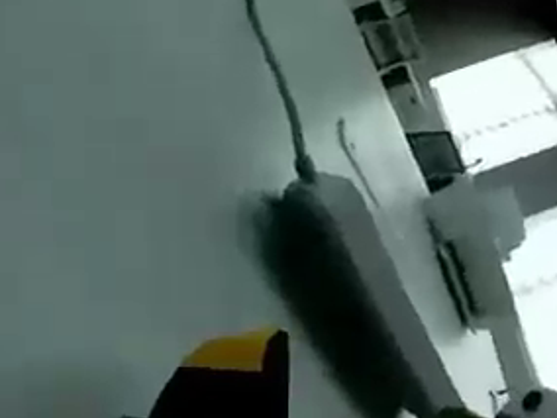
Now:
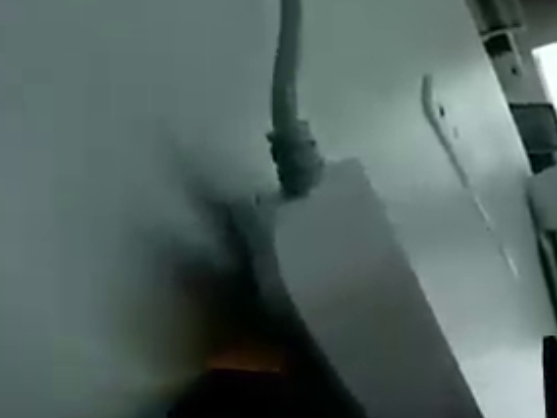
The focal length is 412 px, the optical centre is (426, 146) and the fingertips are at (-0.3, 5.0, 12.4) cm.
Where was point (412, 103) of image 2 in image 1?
[332, 138]
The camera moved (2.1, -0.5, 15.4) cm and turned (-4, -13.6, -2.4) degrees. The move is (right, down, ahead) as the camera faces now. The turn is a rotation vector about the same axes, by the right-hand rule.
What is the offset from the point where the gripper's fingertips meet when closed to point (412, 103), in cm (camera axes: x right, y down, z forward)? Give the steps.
Same point in image 1: (332, 138)
Lens distortion: too large to triangulate
Depth by eye ≈ 30.4 cm
Right of the camera = (x − centre x) × depth ÷ focal length = (412 − 426) × 30.4 ÷ 412 = -1.0 cm
Down from the camera = (y − centre y) × depth ÷ focal length = (103 − 146) × 30.4 ÷ 412 = -3.2 cm
From the fingertips = (right, down, depth) − fingertips = (-1.0, -3.2, 30.4) − (-0.3, 5.0, 12.4) = (-0.7, -8.2, 18.0) cm
Is that point where the fingertips would close? no
